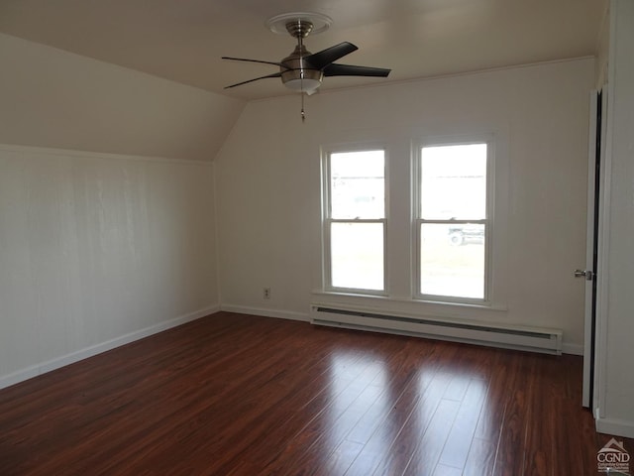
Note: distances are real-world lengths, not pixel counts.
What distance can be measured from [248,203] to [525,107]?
3145 millimetres

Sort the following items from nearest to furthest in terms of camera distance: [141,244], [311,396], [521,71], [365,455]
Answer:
[365,455]
[311,396]
[521,71]
[141,244]

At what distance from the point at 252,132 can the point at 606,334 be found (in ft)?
13.3

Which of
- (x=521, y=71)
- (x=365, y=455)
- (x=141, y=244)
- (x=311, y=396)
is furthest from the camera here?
(x=141, y=244)

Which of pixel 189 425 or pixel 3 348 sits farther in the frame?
pixel 3 348

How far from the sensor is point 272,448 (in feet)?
8.43

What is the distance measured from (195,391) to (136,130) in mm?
2532

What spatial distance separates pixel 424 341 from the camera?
4.34 metres

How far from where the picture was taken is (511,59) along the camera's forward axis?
369 centimetres

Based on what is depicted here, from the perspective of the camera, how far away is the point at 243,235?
5.45 m

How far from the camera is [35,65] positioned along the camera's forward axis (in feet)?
10.1

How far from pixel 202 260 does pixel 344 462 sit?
3542mm

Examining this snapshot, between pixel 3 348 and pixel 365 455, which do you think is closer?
pixel 365 455

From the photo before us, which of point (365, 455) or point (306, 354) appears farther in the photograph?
point (306, 354)

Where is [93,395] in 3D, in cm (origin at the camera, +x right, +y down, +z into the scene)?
(-169, 119, 334)

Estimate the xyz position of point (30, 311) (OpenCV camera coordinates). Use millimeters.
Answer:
(-2393, 616, 3678)

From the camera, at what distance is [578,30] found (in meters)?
3.04

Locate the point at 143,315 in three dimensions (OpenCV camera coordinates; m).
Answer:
(-1.85, 0.83, 4.70)

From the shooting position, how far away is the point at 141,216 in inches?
184

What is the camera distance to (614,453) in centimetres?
241

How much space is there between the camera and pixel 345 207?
4.89 m

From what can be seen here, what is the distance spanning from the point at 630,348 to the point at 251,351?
2971 mm

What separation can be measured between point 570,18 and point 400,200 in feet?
6.88
